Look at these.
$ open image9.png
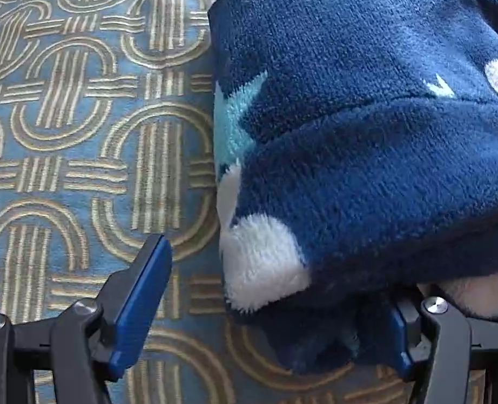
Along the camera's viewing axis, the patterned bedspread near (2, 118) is 6 inches out.
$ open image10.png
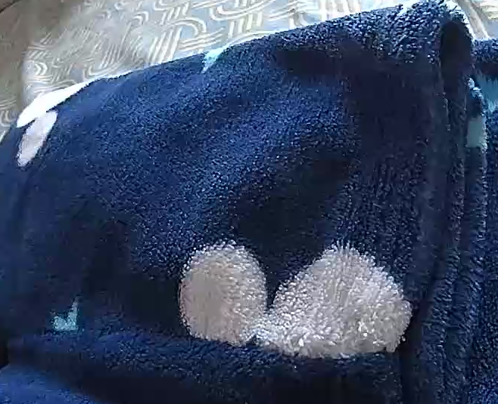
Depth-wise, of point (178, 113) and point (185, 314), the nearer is point (185, 314).
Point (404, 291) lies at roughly 4 inches from the camera.
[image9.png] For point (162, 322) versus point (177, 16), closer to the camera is point (162, 322).
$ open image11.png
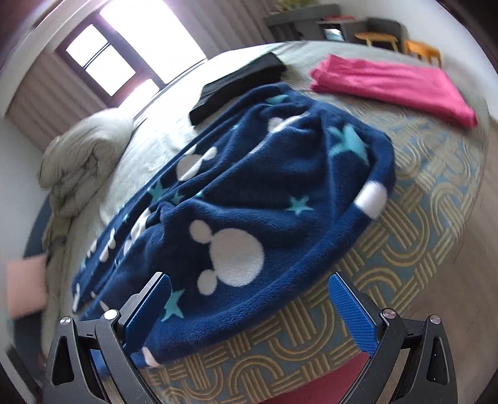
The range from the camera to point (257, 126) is 11 inches.
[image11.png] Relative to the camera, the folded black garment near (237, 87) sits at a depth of 15 inches.
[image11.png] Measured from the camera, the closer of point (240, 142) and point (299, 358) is point (299, 358).
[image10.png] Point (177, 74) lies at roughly 8 inches from the camera.
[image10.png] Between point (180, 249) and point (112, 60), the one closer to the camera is point (180, 249).
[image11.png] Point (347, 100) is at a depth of 9 inches.
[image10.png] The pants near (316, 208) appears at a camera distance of 5 inches.
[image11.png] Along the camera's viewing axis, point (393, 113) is 7 inches out.
